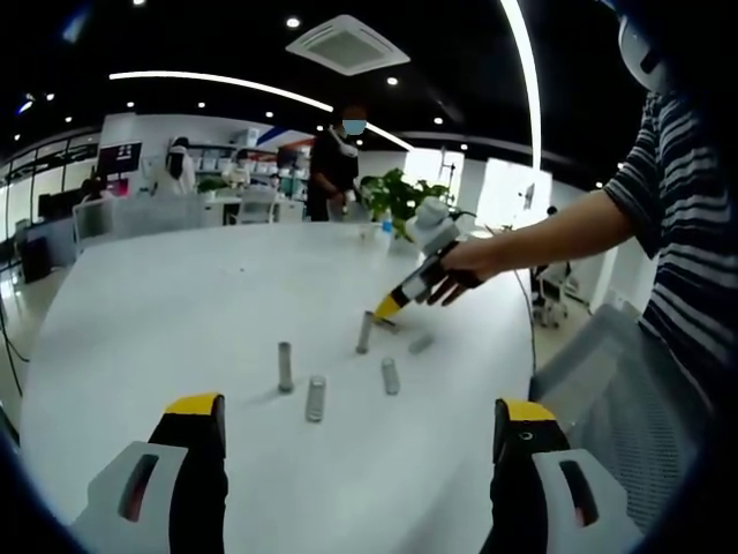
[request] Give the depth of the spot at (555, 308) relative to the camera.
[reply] ~2988 mm
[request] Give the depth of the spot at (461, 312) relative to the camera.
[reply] ~493 mm
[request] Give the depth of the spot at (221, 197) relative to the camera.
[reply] ~2569 mm
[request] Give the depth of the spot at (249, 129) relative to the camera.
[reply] ~3766 mm
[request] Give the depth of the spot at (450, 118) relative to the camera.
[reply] ~3623 mm
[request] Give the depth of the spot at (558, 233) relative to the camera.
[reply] ~255 mm
